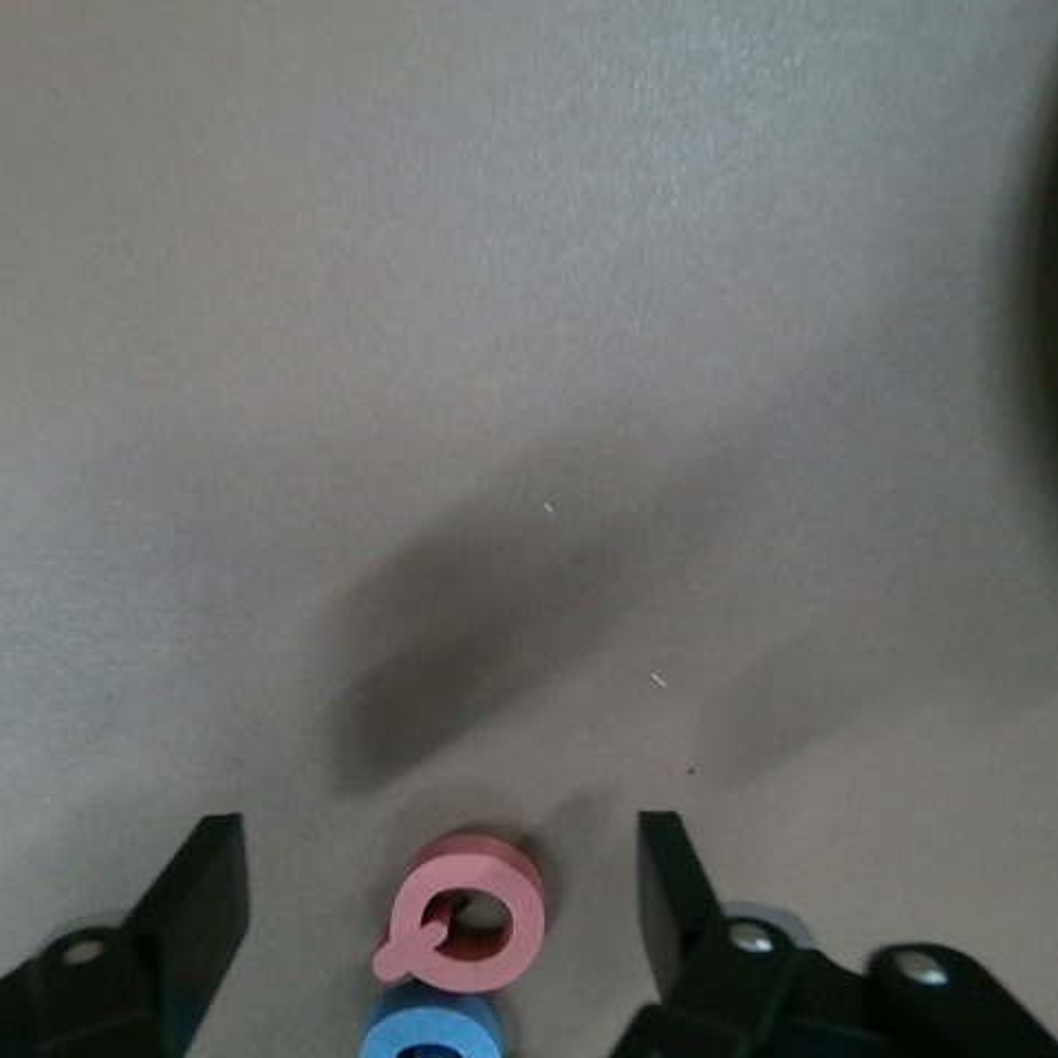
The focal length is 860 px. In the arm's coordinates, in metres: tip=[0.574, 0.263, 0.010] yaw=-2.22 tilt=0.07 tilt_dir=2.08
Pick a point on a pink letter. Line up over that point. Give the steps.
Pink letter: at (468, 904)
Where the gripper would land: (446, 802)
Offset right in the picture ≈ 0.004 m
Offset up in the picture ≈ -0.025 m
Picture right, in the arm's axes = (cos(yaw), sin(yaw)) = (cos(-2.22), sin(-2.22)) = (-0.605, -0.797)
Picture up, in the arm's axes = (-sin(yaw), cos(yaw)) = (0.797, -0.605)
Move = offset right × picture right + offset up × picture up = 0.004 × (-0.605, -0.797) + (-0.025) × (0.797, -0.605) = (-0.022, 0.012) m
New position = tip + move = (0.574, 0.263) + (-0.022, 0.012) = (0.552, 0.275) m
Length of the move = √((-0.022)² + 0.012²) = 0.025 m
Lined up before moving (within 0.02 m)? 0.025 ≥ 0.02, so no
